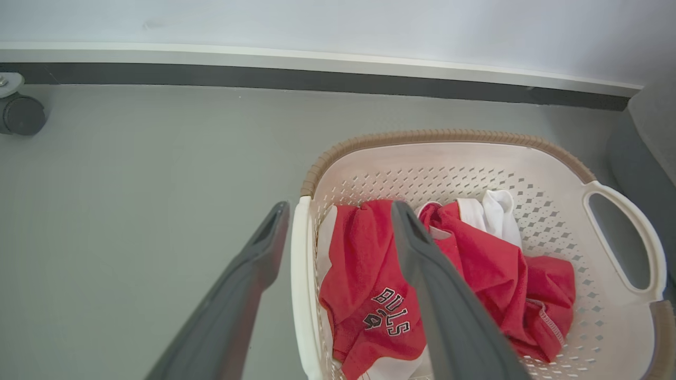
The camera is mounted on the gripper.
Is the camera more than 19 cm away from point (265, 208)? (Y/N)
Y
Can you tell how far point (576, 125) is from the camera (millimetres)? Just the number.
487
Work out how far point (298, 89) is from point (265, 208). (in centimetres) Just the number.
21.7
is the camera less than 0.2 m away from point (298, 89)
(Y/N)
N
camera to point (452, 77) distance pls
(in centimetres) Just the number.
42.7
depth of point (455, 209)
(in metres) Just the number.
0.293
